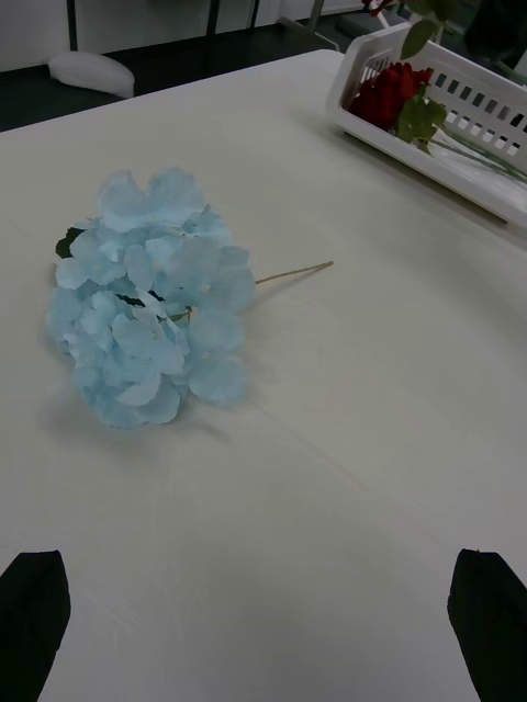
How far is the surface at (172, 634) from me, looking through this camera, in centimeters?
23.0 centimeters.
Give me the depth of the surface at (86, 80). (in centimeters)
195.4 centimeters.
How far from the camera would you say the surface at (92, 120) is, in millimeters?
519 millimeters.
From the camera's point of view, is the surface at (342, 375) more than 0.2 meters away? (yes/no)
Yes.
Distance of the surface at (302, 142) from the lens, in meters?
0.628 meters.
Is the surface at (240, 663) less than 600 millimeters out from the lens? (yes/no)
Yes.
